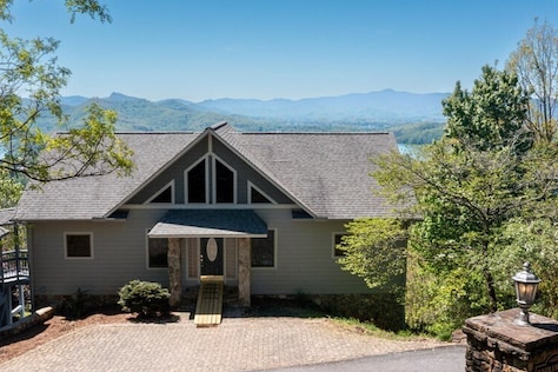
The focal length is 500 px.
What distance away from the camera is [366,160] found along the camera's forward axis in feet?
71.6

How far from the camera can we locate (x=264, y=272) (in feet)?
63.7

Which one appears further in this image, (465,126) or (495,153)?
(465,126)

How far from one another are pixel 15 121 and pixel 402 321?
15.4 meters

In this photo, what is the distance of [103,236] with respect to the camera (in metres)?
19.1

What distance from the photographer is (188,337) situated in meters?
15.5

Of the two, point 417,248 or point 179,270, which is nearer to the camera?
point 417,248

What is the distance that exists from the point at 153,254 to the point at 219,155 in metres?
4.68

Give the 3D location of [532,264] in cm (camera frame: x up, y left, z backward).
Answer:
(-189, -612, -1202)

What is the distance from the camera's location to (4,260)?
19.4 meters

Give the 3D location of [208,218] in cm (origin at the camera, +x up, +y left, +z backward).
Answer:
(-121, 263, -1851)

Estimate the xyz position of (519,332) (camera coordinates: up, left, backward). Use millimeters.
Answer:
(-1851, -3040, -6287)

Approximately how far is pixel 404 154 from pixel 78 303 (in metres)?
13.4

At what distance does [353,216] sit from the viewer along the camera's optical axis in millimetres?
19002

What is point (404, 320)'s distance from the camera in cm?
1909

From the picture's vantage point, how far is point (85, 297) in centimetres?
1915

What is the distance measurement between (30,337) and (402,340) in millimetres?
12081

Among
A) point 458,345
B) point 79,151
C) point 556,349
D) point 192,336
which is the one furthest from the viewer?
point 192,336

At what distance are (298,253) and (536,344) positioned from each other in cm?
1352

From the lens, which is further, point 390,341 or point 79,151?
point 390,341

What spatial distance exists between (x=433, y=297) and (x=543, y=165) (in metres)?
5.07

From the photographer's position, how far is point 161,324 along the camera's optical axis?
16.8 metres

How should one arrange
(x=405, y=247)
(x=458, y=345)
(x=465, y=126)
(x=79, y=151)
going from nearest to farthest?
(x=79, y=151), (x=458, y=345), (x=405, y=247), (x=465, y=126)
